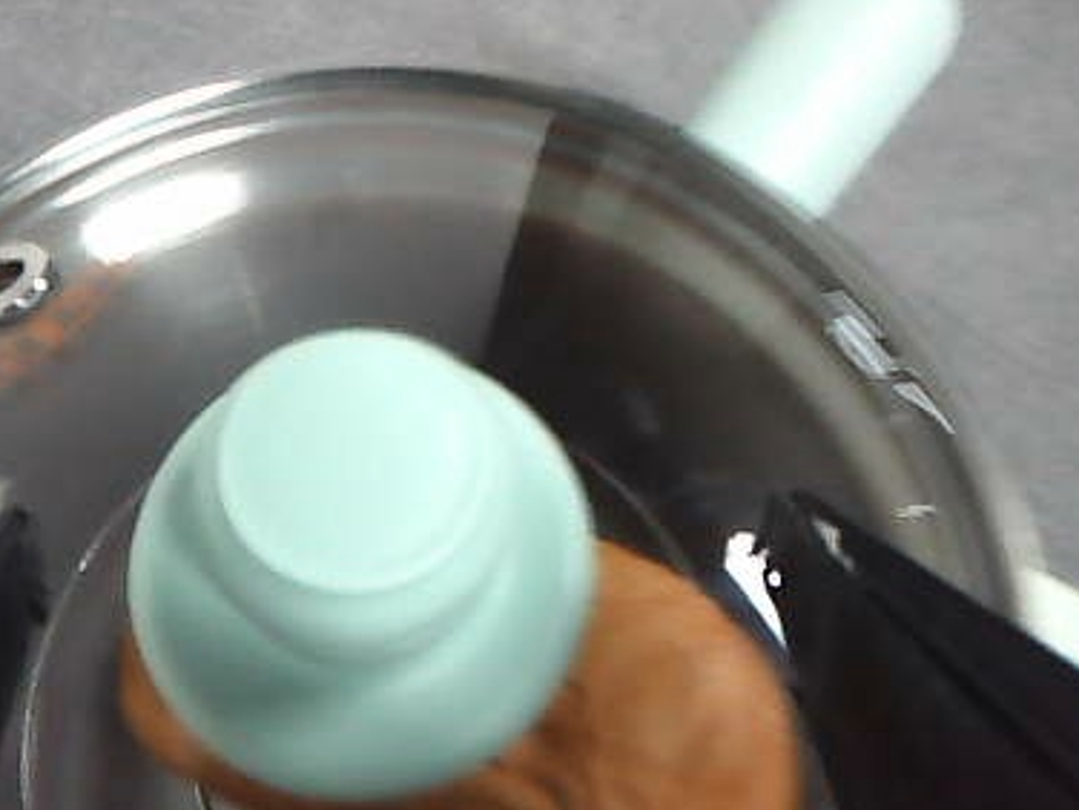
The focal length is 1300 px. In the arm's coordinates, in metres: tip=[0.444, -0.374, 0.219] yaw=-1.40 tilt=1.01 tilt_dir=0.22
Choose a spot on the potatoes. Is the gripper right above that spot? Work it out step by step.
Potatoes: at (615, 774)
Where the gripper would land: (416, 541)
Offset right in the image ≈ 0.019 m
Offset up in the image ≈ -0.011 m
Image right, in the arm's axes = (cos(yaw), sin(yaw)) = (cos(-1.40), sin(-1.40)) = (0.170, -0.985)
Image up, in the arm's axes = (-sin(yaw), cos(yaw)) = (0.985, 0.170)
Move = offset right × image right + offset up × image up = 0.019 × (0.170, -0.985) + (-0.011) × (0.985, 0.170) = (-0.008, -0.021) m
Target = tip + move = (0.444, -0.374) + (-0.008, -0.021) = (0.436, -0.395) m
Length of the move = √((-0.008)² + (-0.021)²) = 0.022 m
Lined up (within 0.02 m)? 0.022 ≥ 0.02, so no
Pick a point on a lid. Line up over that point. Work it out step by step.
Lid: at (187, 288)
Where the gripper would land: (416, 541)
Offset right in the image ≈ -0.035 m
Offset up in the image ≈ 0.055 m
Image right, in the arm's axes = (cos(yaw), sin(yaw)) = (cos(-1.40), sin(-1.40)) = (0.170, -0.985)
Image up, in the arm's axes = (-sin(yaw), cos(yaw)) = (0.985, 0.170)
Move = offset right × image right + offset up × image up = -0.035 × (0.170, -0.985) + 0.055 × (0.985, 0.170) = (0.048, 0.044) m
Target = tip + move = (0.444, -0.374) + (0.048, 0.044) = (0.492, -0.330) m
Length of the move = √(0.048² + 0.044²) = 0.065 m
Lined up before moving (within 0.02 m)? 0.065 ≥ 0.02, so no
